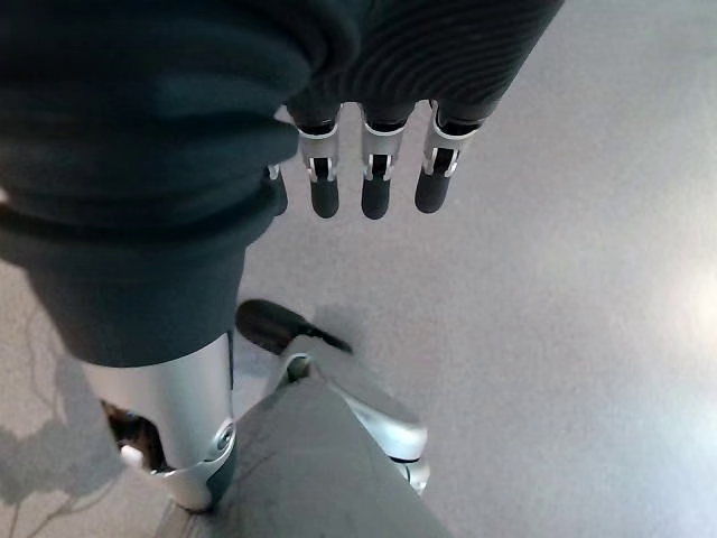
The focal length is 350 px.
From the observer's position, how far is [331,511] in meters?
0.14

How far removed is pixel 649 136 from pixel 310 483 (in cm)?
90.8

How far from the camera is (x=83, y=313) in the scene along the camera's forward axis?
6.6 cm

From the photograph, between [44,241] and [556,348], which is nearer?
[44,241]

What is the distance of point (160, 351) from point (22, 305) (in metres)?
0.61

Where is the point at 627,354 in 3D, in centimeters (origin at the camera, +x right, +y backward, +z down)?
(49.5, -60.9, 11.7)

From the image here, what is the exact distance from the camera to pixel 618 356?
0.61m

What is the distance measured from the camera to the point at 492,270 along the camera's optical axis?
0.61m

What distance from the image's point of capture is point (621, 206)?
656mm

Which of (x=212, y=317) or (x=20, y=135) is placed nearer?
(x=20, y=135)

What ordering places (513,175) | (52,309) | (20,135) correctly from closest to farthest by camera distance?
(20,135) → (52,309) → (513,175)

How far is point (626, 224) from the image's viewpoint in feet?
2.14

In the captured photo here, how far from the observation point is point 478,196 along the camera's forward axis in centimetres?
62.8

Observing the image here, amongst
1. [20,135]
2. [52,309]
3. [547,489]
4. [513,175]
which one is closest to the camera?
[20,135]

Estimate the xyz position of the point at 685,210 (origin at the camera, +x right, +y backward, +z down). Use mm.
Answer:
(660, -672, -146)

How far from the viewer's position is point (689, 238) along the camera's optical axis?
0.66 metres

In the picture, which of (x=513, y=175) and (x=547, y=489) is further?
(x=513, y=175)

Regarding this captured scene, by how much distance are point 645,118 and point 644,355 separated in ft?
1.54

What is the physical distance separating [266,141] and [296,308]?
506 millimetres

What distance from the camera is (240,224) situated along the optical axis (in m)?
0.07

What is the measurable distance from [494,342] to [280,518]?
53.8 cm

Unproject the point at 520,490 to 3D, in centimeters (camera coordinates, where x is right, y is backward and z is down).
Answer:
(28.2, -55.7, 32.0)

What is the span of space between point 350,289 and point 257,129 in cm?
51.7
